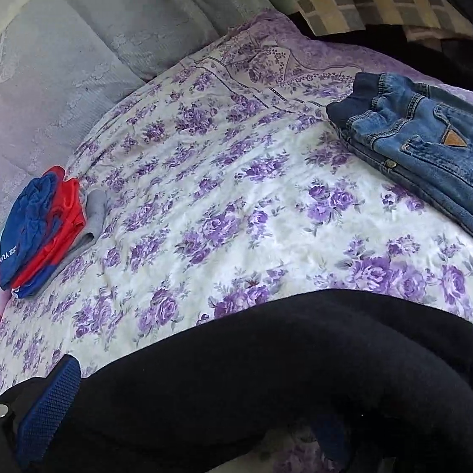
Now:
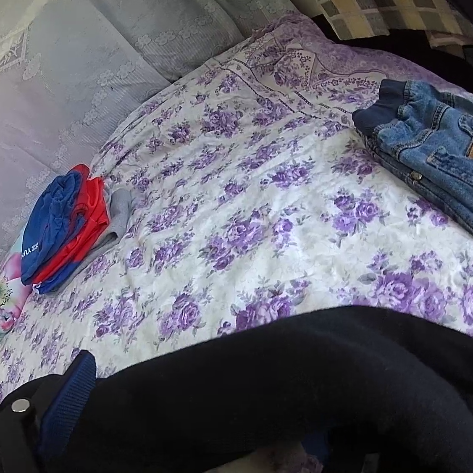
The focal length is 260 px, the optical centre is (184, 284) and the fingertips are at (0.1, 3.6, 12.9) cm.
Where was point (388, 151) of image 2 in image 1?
[362, 141]
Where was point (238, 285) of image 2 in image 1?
[215, 277]
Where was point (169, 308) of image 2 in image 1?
[146, 305]
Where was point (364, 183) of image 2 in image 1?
[339, 173]
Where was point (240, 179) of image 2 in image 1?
[214, 174]
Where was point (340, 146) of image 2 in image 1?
[314, 139]
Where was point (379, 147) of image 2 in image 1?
[352, 137]
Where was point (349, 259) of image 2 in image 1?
[325, 247]
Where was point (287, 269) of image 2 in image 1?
[263, 260]
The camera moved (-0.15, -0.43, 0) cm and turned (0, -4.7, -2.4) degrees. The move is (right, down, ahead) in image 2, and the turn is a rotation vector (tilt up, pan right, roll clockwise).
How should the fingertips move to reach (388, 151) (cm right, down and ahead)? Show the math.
Match in image 1: (362, 141)
Lens distortion: too large to triangulate
Estimated depth: about 14.2 cm
Right of the camera: about 16.8 cm
Down from the camera: about -10.9 cm
From the fingertips = (right, down, depth) - fingertips = (16.8, -10.9, 14.2) - (0.1, 3.6, 12.9) = (16.7, -14.5, 1.3) cm
Would closing now pinch that exact spot? no
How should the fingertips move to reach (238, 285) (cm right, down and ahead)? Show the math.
Match in image 1: (215, 277)
Lens distortion: small
With the camera's turn undone = (215, 277) rotated by (0, 4.7, 2.4) degrees = (237, 279)
Disparity in y = 279 - 285 = -6 px, too small to triangulate
Estimated depth: about 19.5 cm
Right of the camera = (x - centre x) * depth / focal length = (238 - 184) * 19.5 / 260 = 4.0 cm
Down from the camera = (y - centre y) * depth / focal length = (285 - 284) * 19.5 / 260 = 0.1 cm
From the fingertips = (right, down, depth) - fingertips = (4.0, 0.1, 19.5) - (0.1, 3.6, 12.9) = (3.9, -3.5, 6.6) cm
Would closing now pinch that exact spot? no
